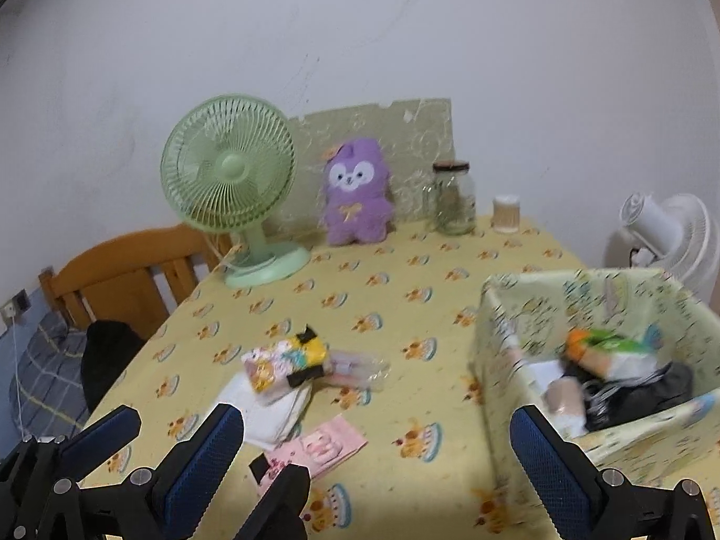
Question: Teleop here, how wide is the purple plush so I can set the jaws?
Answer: 4.7 in, roughly.

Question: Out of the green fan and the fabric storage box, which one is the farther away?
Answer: It's the green fan.

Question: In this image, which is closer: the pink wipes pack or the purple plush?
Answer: I'd say the pink wipes pack.

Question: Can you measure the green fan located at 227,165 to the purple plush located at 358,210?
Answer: I'd say 10.6 in.

